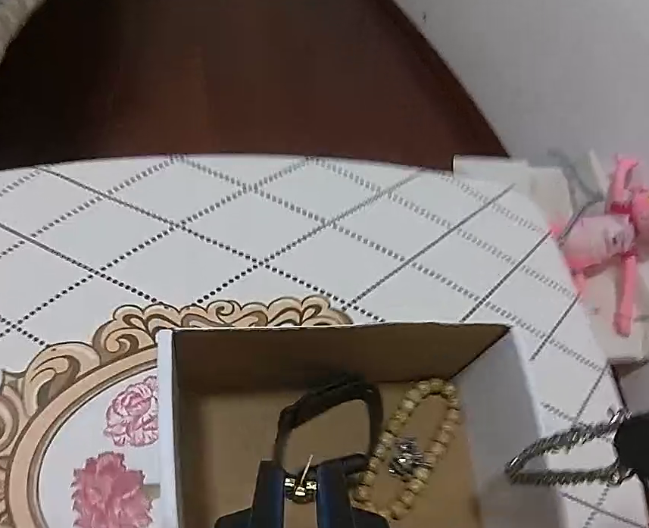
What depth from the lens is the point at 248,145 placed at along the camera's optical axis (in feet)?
3.398

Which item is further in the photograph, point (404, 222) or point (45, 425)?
point (404, 222)

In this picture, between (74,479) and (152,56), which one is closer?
(74,479)

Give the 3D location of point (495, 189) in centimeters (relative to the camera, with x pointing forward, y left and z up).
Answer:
(42.1, -16.2, 7.6)

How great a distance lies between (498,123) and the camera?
1.172 m

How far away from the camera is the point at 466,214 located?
386 mm

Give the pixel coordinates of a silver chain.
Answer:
(558, 456)

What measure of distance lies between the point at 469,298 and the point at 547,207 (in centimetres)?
61.3

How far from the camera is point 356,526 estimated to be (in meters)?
0.086

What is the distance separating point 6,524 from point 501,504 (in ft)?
0.893

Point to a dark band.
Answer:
(323, 399)

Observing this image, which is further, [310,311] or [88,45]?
[88,45]

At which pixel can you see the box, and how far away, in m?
(513, 445), 0.220 m

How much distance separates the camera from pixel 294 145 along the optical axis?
1.074 meters

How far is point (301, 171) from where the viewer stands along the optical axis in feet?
1.190

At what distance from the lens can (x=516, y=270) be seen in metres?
0.364

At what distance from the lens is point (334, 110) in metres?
1.196

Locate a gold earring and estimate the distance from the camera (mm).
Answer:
[301,488], 219 mm

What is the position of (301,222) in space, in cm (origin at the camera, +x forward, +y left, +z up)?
(33.2, 1.6, 3.0)

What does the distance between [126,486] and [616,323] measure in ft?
2.665

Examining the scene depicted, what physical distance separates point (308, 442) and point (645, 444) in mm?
175
